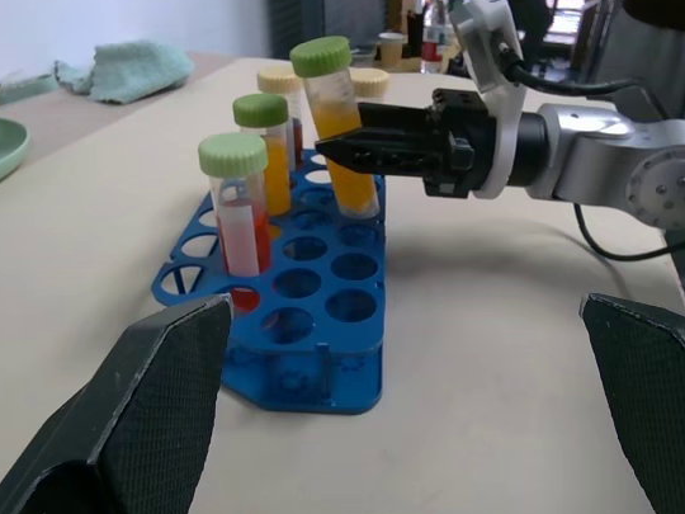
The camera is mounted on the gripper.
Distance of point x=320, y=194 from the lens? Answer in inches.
15 inches
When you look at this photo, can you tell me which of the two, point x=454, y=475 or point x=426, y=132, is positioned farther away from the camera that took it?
point x=426, y=132
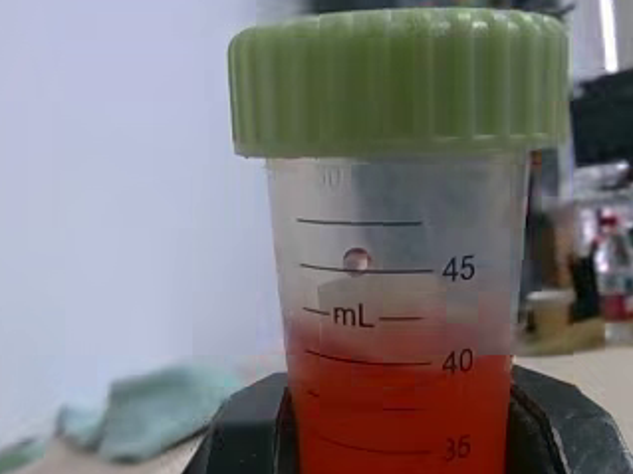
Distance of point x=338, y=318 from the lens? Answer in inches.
3 inches
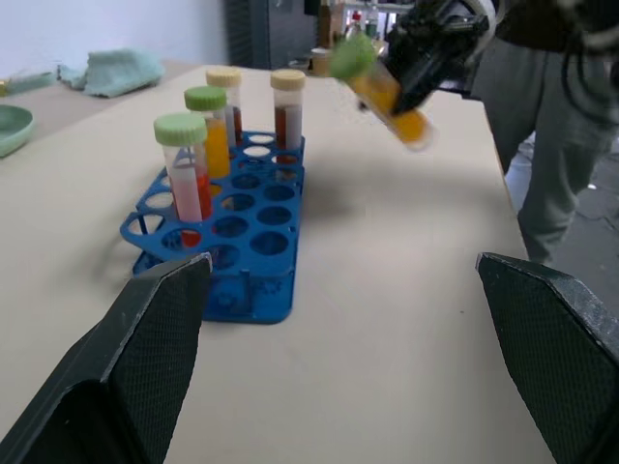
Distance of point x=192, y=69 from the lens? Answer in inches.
33 inches
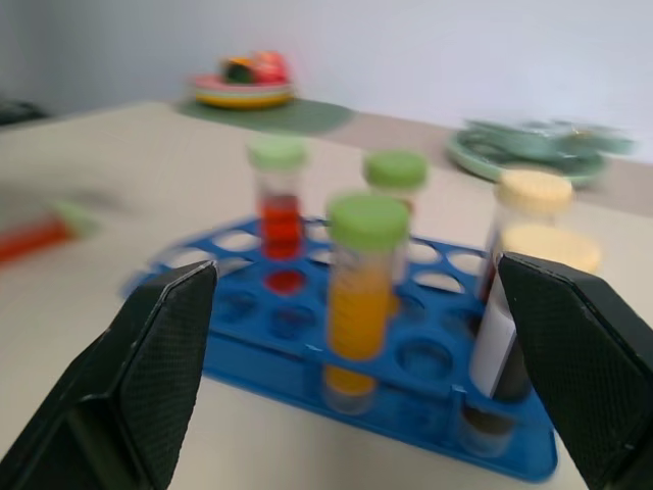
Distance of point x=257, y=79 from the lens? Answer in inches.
30 inches
